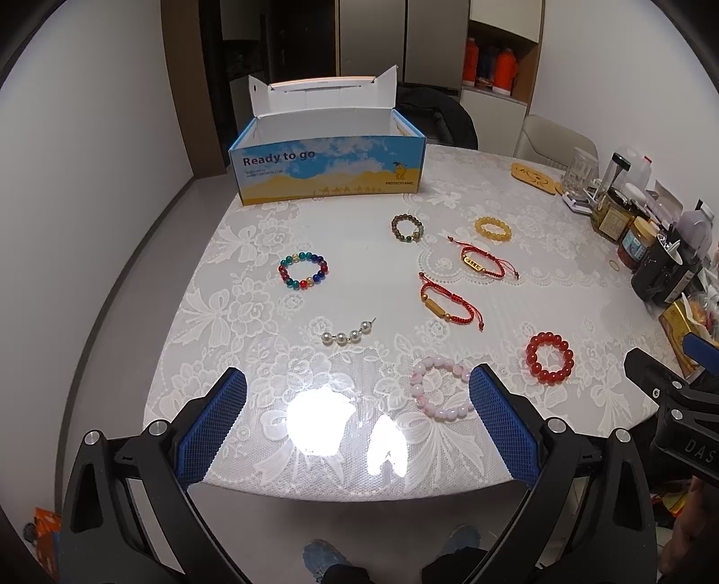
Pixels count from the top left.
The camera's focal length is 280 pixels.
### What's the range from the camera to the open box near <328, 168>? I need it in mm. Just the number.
442

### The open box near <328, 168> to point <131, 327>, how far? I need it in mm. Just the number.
1459

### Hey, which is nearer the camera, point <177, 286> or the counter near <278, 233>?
counter near <278, 233>

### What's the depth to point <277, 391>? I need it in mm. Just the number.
262

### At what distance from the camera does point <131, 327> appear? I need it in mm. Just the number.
1156

